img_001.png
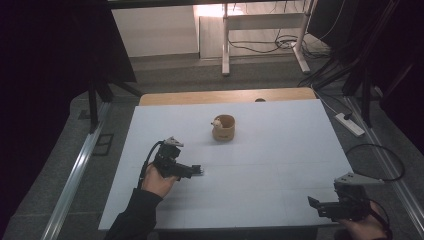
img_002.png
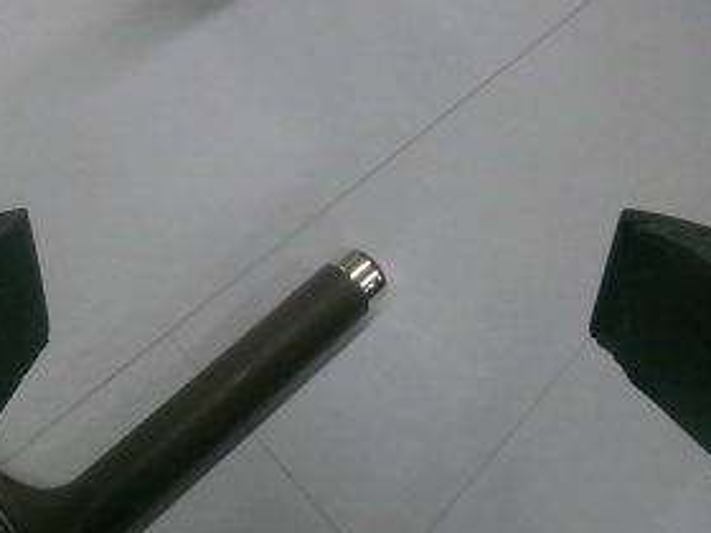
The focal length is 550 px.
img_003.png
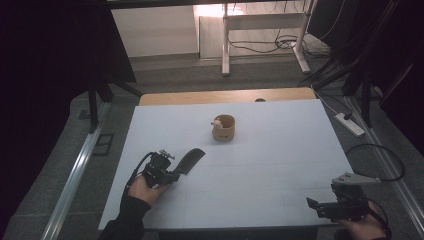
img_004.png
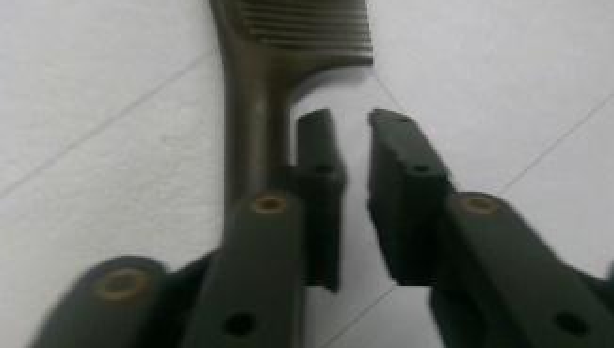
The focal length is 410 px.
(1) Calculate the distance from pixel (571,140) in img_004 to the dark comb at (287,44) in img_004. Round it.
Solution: 10 cm
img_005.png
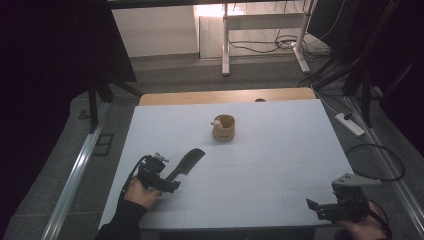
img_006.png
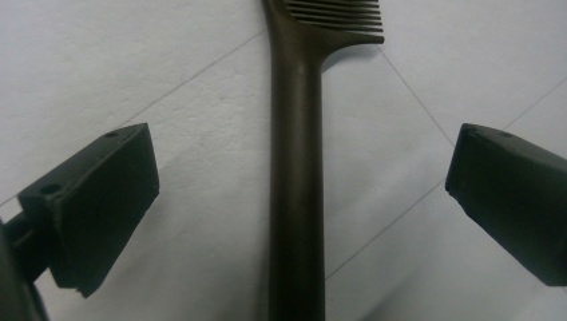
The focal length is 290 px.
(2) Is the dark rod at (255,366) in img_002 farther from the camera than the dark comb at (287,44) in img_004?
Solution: Yes
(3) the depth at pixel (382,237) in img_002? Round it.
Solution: 19 cm
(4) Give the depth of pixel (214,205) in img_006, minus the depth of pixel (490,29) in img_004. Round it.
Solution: -3 cm
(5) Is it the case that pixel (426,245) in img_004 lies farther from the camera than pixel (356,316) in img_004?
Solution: No
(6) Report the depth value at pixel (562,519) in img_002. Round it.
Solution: 17 cm
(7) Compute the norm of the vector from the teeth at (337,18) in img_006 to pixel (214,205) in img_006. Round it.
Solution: 9 cm
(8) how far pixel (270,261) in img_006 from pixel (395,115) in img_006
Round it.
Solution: 8 cm
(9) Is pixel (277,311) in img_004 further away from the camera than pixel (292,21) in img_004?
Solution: No
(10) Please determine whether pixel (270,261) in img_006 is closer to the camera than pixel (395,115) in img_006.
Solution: Yes
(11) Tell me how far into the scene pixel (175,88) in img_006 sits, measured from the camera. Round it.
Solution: 11 cm
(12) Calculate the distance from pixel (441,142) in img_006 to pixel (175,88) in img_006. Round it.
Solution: 11 cm
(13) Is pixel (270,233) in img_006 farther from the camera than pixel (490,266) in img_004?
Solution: Yes
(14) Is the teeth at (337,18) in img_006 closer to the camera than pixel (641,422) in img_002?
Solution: Yes
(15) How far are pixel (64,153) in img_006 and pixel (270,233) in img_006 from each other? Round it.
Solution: 8 cm
